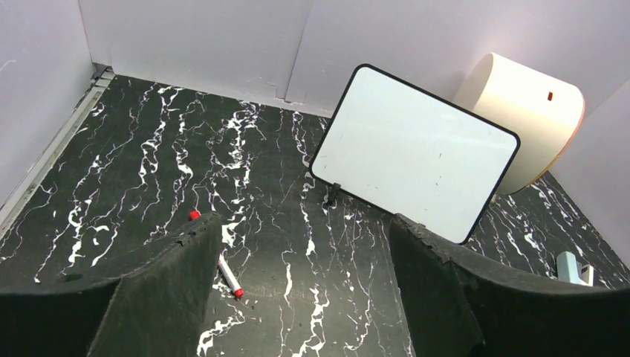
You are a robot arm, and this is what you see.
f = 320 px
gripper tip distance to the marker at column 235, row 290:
294 mm
